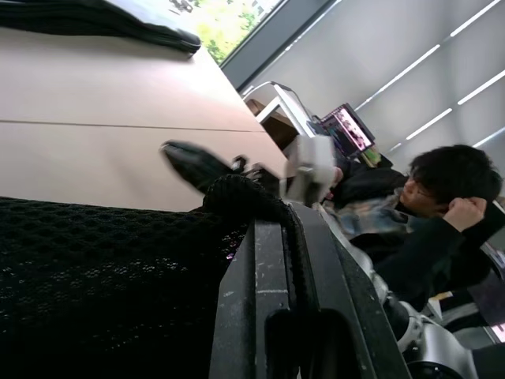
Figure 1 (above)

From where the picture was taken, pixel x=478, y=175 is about 968 mm away.
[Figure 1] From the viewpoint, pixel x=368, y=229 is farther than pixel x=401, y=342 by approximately 753 mm.
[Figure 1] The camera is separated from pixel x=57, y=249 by 90 mm.
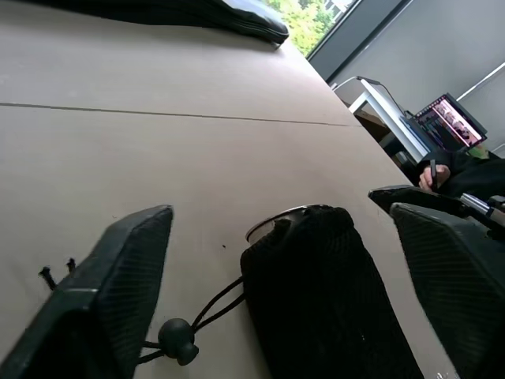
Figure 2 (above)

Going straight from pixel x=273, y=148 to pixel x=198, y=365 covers 224 mm.
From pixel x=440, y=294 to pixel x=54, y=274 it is 128 mm.
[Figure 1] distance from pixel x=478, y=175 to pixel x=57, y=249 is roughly 1147 mm
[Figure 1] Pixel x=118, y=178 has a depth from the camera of 278 mm.
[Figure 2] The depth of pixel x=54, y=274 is 118 mm.
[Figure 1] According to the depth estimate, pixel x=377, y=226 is 1061 mm from the camera.
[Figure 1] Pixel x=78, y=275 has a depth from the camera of 86 mm.
